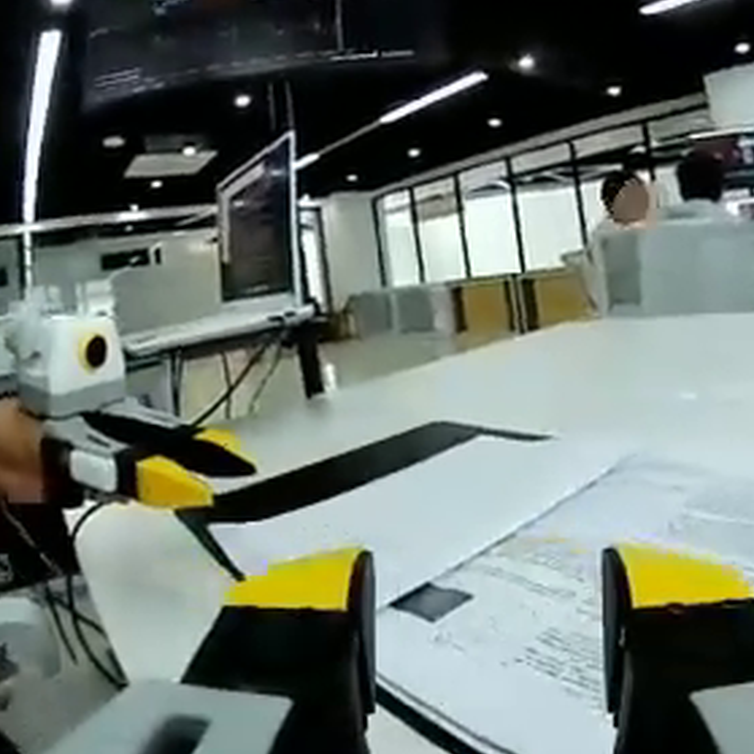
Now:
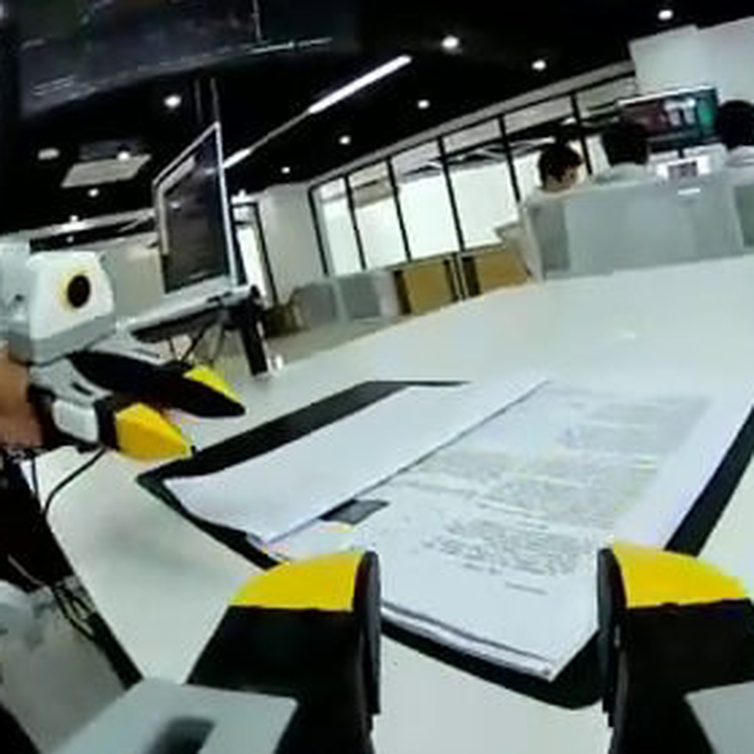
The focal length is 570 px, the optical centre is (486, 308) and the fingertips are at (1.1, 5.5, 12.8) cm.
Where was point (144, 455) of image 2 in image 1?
[164, 502]
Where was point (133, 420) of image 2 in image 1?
[155, 469]
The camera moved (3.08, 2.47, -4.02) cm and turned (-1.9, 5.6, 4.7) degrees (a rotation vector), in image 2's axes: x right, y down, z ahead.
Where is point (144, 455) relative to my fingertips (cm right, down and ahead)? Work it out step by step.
In image 1: (164, 502)
Lens distortion: too large to triangulate
Estimated depth: about 27.0 cm
Right of the camera: about -19.2 cm
Down from the camera: about 8.3 cm
Offset = (right, down, depth) - fingertips = (-19.2, 8.3, 27.0) - (1.1, 5.5, 12.8) = (-20.3, 2.8, 14.2) cm
If I closed now, would that point be between the fingertips? no
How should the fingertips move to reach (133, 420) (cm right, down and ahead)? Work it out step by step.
In image 1: (155, 469)
Lens distortion: too large to triangulate
Estimated depth: about 26.8 cm
Right of the camera: about -19.6 cm
Down from the camera: about 6.2 cm
Offset = (right, down, depth) - fingertips = (-19.6, 6.2, 26.8) - (1.1, 5.5, 12.8) = (-20.7, 0.7, 14.0) cm
If I closed now, would that point be between the fingertips? no
